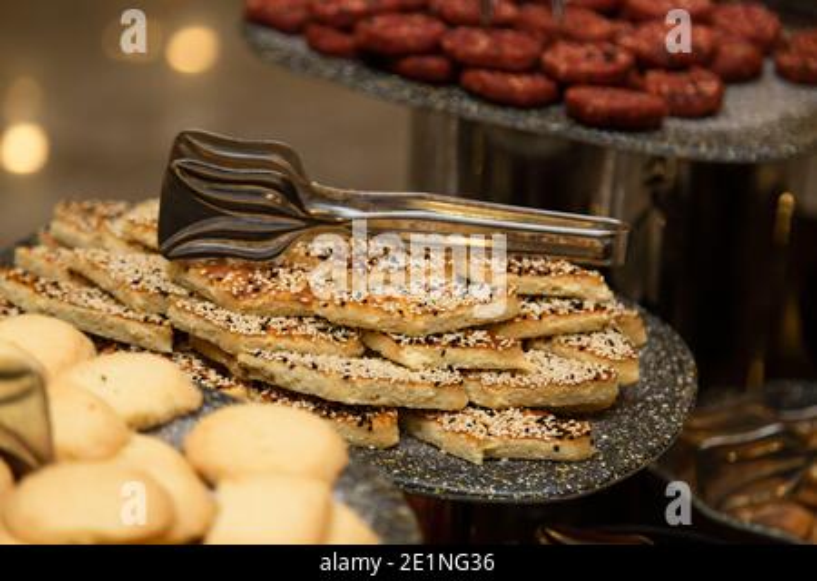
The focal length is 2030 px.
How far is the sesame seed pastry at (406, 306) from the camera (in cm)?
96.1
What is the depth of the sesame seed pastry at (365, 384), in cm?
93.8
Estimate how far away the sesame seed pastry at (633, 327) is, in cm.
104.8
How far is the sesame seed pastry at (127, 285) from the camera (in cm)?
99.3
